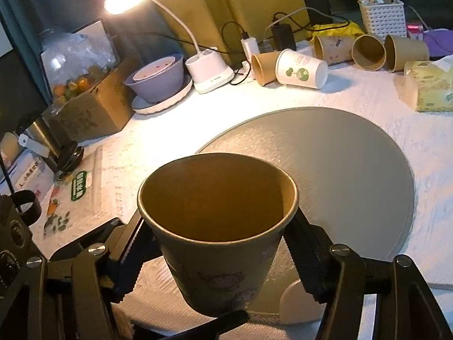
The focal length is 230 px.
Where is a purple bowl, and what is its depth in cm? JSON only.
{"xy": [156, 88], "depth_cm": 53.3}
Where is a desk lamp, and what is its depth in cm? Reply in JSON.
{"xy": [209, 71], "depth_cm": 56.4}
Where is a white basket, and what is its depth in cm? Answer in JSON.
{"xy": [383, 19], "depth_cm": 35.0}
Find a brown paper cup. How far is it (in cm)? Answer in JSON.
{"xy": [190, 222], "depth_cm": 13.2}
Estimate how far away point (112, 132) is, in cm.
55.0
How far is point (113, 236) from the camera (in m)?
0.087
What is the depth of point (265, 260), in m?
0.090
